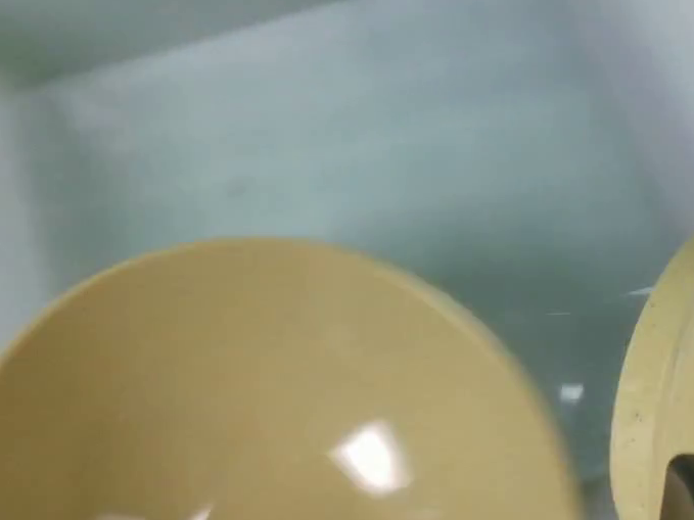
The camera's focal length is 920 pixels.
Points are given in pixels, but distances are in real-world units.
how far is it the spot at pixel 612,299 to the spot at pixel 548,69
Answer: approximately 14.2 cm
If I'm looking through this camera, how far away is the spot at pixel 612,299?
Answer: approximately 47.6 cm
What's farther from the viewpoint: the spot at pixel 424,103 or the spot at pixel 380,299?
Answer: the spot at pixel 424,103
